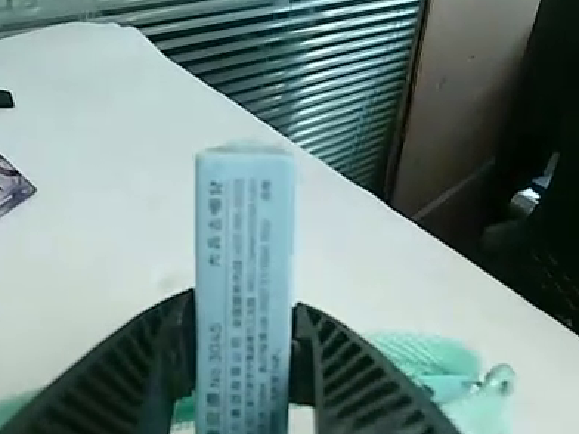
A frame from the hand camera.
[request] Is the blue stick at (245, 238) nearer the camera than the surface at (305, 126), or is it the reverse?
[reply] blue stick at (245, 238)
[request] distance from camera to the surface at (142, 43)? Answer in inches. Just the number.
[reply] 28.2
[request] Need depth of the surface at (80, 30) from the camera. Answer in inches. Just the number.
[reply] 27.8
[request] Find the depth of the surface at (260, 76). Answer in inches. Just the number.
[reply] 41.2
[request] Depth comparison between the surface at (89, 304) and the surface at (268, 166): which is farther?
[reply] surface at (89, 304)
[request] I'd like the distance from the camera to the surface at (536, 55). Answer in inches. Just the number.
[reply] 63.1
[request] So how far is the blue stick at (245, 238) from the surface at (305, 126)? Answer in inches. Just the number.
[reply] 42.6
